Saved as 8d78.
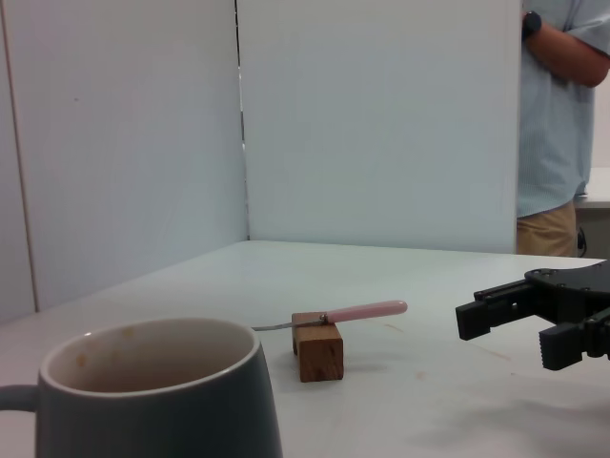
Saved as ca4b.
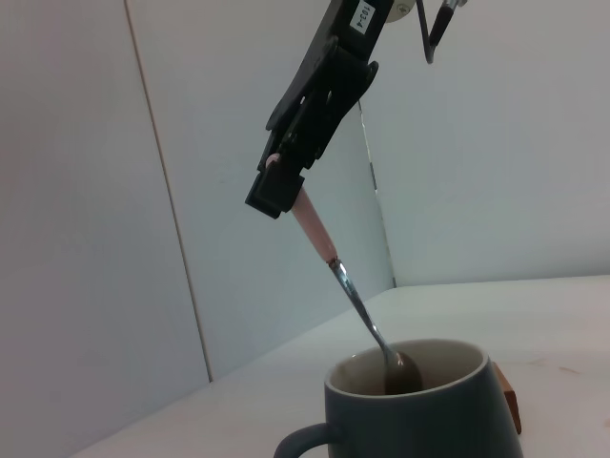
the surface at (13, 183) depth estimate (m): 0.505
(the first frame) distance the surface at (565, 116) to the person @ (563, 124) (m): 0.014
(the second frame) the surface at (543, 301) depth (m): 0.678
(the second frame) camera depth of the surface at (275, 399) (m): 0.544
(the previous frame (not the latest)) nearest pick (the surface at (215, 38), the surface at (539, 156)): surface at (215, 38)
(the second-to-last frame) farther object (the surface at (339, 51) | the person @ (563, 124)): person @ (563, 124)
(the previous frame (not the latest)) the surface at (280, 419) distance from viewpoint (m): 0.348
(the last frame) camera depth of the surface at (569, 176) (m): 0.751
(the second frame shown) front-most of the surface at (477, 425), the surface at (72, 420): surface at (477, 425)
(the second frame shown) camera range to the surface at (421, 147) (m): 0.880
